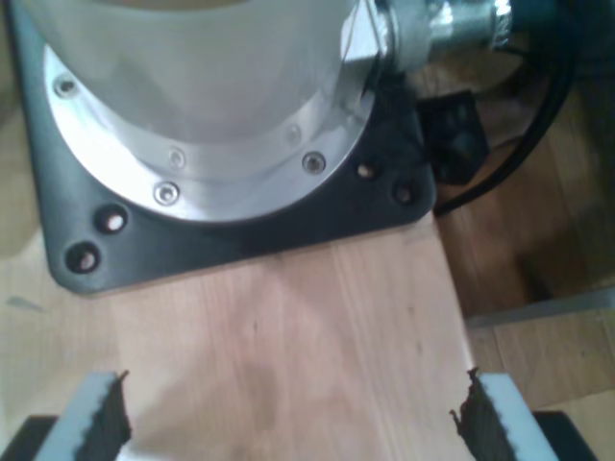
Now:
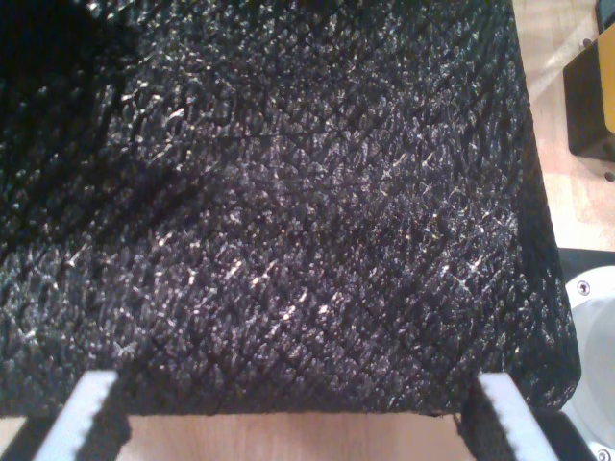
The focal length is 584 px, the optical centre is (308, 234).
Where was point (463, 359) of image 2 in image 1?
out of view
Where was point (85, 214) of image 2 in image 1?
out of view
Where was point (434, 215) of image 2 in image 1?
out of view
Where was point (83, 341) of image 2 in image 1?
out of view
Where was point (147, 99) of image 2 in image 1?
out of view
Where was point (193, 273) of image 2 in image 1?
out of view
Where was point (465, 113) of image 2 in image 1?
out of view
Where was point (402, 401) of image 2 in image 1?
out of view
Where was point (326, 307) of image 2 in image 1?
out of view
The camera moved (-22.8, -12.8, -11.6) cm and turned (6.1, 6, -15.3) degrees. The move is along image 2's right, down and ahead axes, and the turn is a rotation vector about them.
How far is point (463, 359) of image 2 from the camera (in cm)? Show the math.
Match in image 1: out of view, so can't triangulate
Depth by eye: about 23.2 cm
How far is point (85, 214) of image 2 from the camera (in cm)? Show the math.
Match in image 1: out of view, so can't triangulate
Depth by eye: about 21.4 cm
